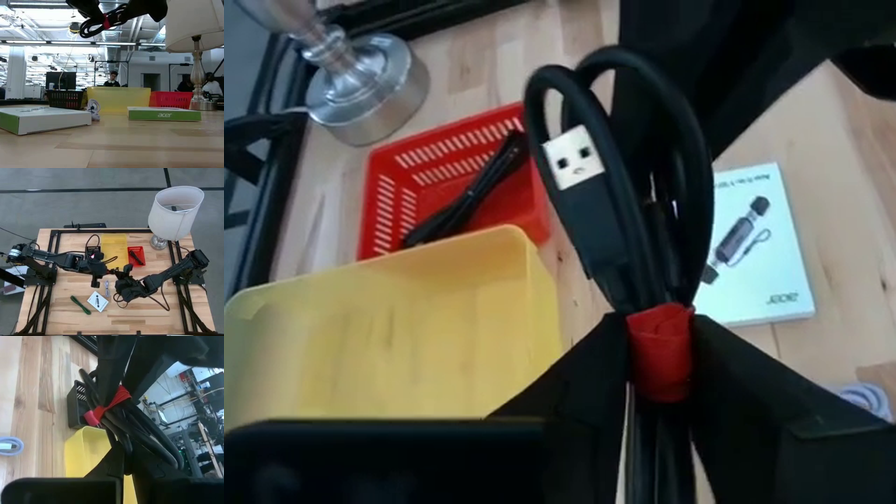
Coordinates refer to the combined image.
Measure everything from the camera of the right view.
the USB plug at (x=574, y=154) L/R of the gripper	Left.
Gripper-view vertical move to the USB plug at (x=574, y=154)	Up.
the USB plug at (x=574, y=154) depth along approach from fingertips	6 millimeters.
